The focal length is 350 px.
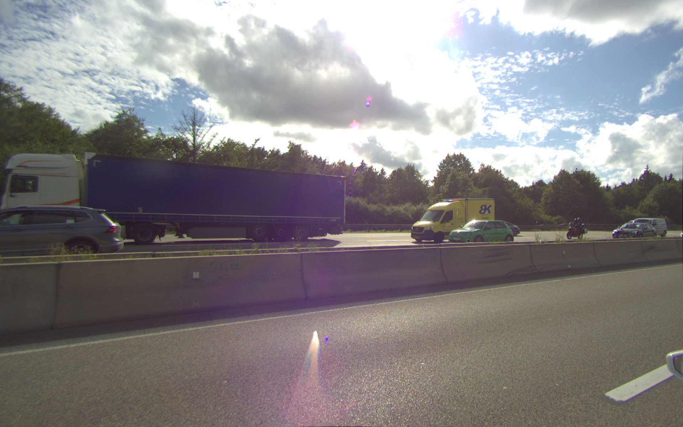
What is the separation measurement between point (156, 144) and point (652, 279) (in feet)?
168

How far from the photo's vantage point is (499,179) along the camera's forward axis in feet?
191

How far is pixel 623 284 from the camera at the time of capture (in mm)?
7972

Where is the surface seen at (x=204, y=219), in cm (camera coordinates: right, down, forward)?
(-732, 16, 1836)

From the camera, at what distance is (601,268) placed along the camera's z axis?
10.5 m

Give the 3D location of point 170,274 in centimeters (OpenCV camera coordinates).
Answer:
(-264, 85, 533)

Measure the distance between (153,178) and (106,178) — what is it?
6.12ft

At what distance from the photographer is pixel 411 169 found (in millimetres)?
75520

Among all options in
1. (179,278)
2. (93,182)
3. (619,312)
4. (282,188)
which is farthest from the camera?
(282,188)

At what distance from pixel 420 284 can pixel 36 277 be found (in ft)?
21.1

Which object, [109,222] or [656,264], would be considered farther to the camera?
[656,264]

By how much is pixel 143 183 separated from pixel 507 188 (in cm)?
5734

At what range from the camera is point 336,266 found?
6.81m

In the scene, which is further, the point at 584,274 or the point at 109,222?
the point at 109,222

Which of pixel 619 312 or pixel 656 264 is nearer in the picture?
pixel 619 312

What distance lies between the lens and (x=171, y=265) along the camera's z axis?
5.36 m

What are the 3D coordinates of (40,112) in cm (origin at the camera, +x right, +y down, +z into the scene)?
(-3512, -1146, 4049)

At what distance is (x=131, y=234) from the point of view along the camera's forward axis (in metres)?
10.8

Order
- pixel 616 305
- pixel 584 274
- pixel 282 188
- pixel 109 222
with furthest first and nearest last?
pixel 282 188
pixel 109 222
pixel 584 274
pixel 616 305

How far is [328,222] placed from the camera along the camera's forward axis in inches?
895

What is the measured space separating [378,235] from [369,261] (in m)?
18.7

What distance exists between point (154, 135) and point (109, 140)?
5.54 m

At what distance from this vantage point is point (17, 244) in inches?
368
